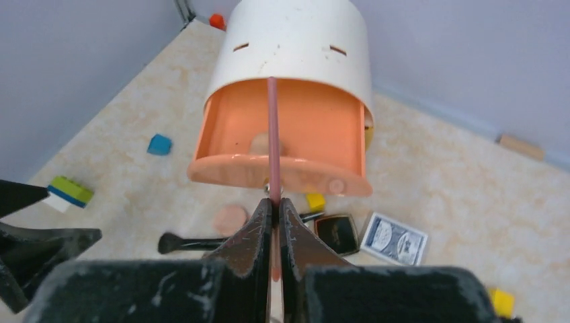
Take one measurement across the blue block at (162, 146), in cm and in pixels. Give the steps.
True size ≈ 3.8 cm
Edge pixels: (150, 142), (170, 149)
Apparent size = √((170 - 150)² + (149 - 142)²) = 21 px
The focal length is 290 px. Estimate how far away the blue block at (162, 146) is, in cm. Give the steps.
Distance = focal length × true size / apparent size = 290 × 3.8 / 21 = 52.5 cm
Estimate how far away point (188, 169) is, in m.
0.32
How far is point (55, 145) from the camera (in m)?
0.62
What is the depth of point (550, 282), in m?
0.43
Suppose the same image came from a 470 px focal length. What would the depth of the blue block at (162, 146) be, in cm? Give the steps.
Distance = focal length × true size / apparent size = 470 × 3.8 / 21 = 85.0 cm
